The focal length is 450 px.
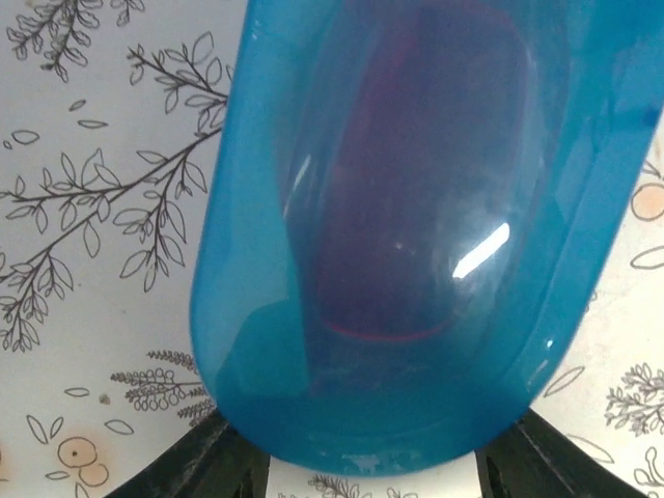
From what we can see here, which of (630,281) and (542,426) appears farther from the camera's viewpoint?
(630,281)

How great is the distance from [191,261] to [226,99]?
0.035 metres

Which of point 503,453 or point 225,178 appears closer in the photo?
point 503,453

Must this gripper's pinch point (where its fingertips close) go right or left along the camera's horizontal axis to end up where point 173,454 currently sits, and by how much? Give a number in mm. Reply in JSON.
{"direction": "left", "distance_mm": 31}

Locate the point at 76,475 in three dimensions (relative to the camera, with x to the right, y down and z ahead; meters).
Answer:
(-0.059, 0.052, 0.108)

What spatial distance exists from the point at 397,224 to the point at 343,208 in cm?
1.2

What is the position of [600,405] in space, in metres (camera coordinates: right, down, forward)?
(0.062, 0.036, 0.099)

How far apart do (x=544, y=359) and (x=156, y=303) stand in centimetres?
8.7

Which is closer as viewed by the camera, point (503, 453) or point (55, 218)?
point (503, 453)

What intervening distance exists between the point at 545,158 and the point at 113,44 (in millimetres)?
91

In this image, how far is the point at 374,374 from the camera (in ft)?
0.317

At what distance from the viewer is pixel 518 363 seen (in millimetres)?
98

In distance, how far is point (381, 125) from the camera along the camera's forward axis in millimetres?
91

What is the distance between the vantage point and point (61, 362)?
103 mm

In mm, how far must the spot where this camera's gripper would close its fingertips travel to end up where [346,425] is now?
7

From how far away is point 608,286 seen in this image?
0.094 metres

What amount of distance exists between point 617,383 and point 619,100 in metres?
0.063

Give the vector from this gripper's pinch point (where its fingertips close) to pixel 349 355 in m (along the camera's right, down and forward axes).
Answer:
(-0.005, -0.011, 0.002)

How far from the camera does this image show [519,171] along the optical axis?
0.092 m

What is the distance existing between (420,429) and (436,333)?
21mm

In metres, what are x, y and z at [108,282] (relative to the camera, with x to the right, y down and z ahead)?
(-0.048, 0.007, 0.100)

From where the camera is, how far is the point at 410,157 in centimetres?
9.2

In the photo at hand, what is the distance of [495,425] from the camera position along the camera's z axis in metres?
0.078

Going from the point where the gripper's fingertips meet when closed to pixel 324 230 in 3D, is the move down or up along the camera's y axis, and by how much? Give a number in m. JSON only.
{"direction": "up", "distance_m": 0.038}

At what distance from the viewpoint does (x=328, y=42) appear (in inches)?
3.50
